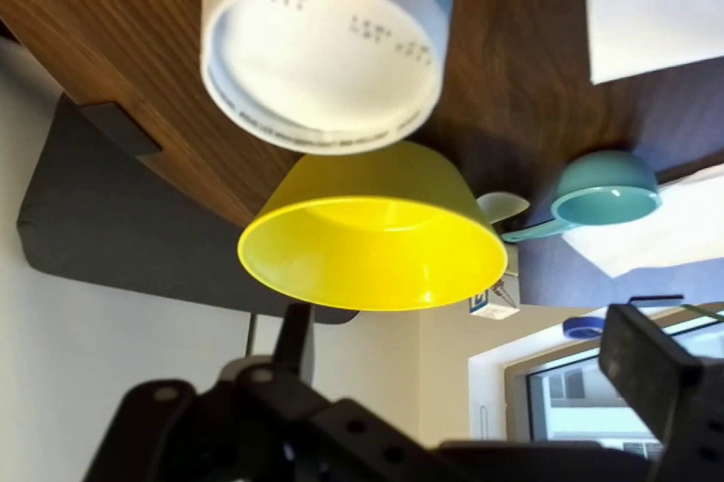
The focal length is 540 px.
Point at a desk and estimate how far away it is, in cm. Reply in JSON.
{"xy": [151, 62], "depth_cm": 29.0}
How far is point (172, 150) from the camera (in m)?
0.37
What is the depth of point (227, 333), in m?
1.69
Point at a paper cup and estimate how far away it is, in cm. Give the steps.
Position in the image: (325, 69)
Endpoints: (201, 77), (442, 77)
Apparent size = 442 - 201 = 241 px
Physical size ≈ 6.3 cm
Depth = focal length * physical size / apparent size = 540 * 6.3 / 241 = 14.1 cm
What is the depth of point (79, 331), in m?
1.52
